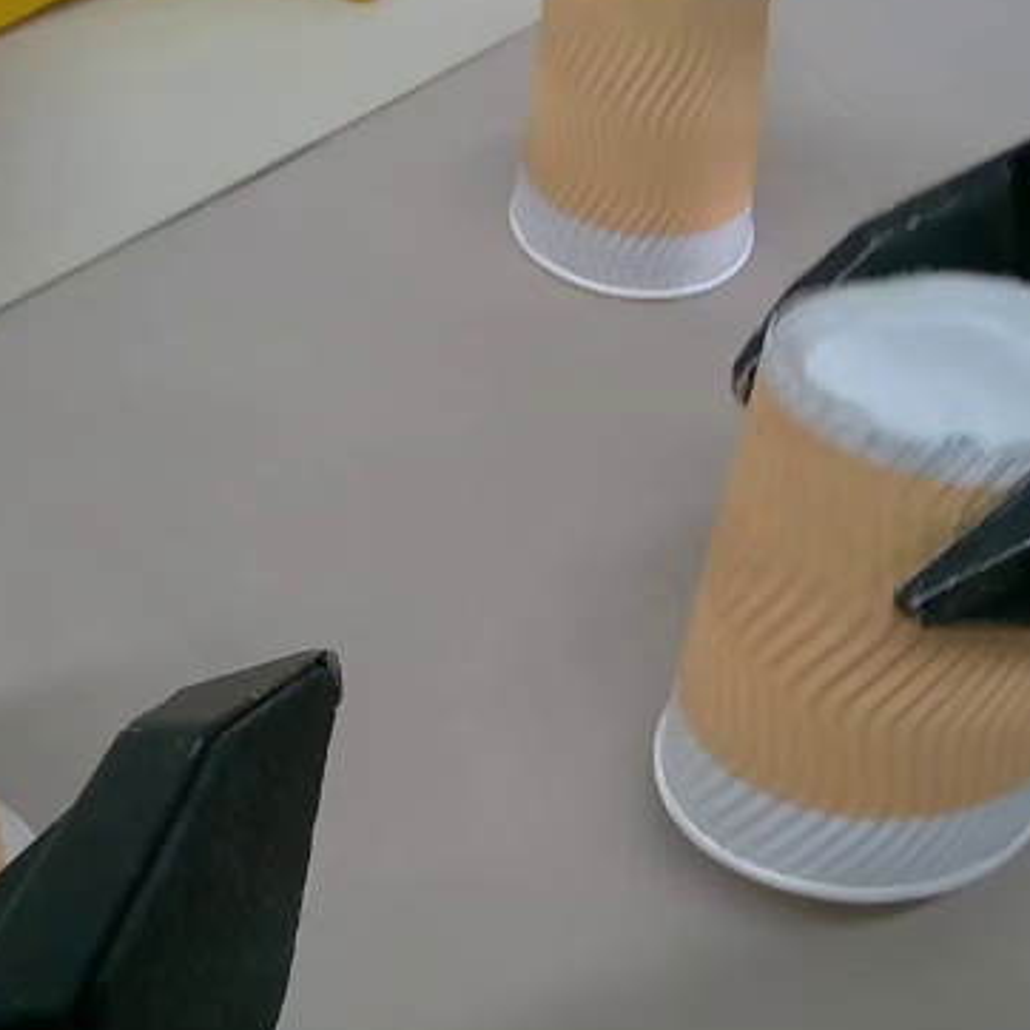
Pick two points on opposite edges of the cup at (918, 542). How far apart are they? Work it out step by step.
True size ~ 10.2 cm
Opposite edges: (821, 896), (991, 276)
Size in the image = sqrt((991 - 821)**2 + (896 - 276)**2) = 643 px
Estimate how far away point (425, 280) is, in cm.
30.4
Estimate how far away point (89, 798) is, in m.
0.071
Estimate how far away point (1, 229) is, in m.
0.303
